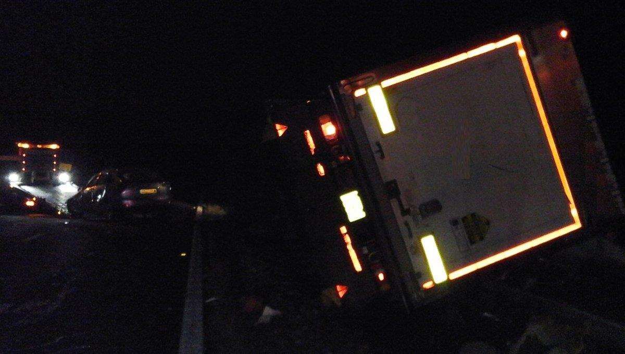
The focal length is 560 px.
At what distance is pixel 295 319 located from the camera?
663 centimetres

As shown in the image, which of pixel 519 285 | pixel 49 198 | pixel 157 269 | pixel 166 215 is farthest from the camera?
pixel 49 198

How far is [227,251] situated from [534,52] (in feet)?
23.6

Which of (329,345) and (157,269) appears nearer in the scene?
(329,345)

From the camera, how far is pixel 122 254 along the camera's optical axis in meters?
10.5

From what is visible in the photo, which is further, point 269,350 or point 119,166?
point 119,166

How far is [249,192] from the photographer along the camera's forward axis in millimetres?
13797

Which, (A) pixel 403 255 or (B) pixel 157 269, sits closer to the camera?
(A) pixel 403 255

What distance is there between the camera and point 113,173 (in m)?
15.2

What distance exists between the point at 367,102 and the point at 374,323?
266 cm

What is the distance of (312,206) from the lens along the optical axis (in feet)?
19.2

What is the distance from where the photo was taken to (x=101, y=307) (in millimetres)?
7230

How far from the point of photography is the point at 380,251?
531cm

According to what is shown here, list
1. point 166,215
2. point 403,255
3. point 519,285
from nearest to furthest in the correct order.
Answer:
point 403,255, point 519,285, point 166,215

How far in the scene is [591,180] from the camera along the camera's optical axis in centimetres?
541

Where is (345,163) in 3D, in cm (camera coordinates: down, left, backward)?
(-13, -31, -535)

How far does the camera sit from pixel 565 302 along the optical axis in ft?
20.0

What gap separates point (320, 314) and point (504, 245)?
7.94 ft

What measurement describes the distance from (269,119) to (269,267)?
379 cm

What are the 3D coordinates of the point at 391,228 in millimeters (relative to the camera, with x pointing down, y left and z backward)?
(476, -741, -5184)

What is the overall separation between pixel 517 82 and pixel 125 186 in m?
12.0

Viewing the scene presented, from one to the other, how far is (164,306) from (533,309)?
14.8 ft

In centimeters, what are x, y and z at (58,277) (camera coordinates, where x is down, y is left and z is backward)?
(158, 401, -877)
